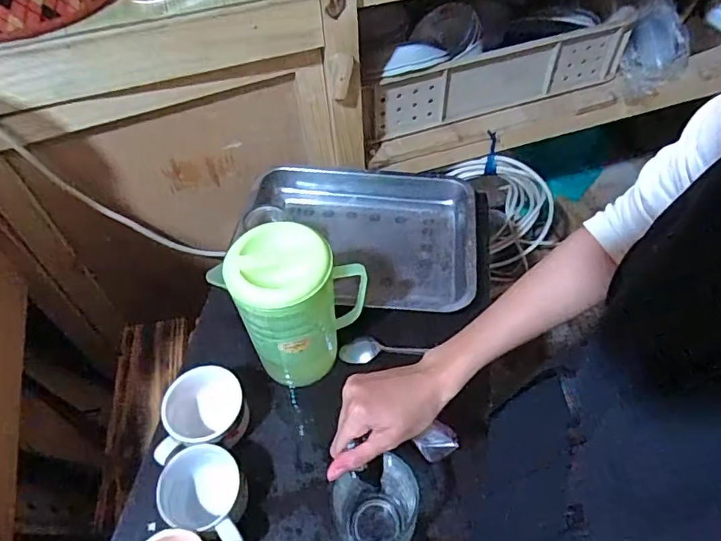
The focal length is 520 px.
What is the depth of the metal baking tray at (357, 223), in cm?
79.2
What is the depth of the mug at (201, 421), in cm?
60.0
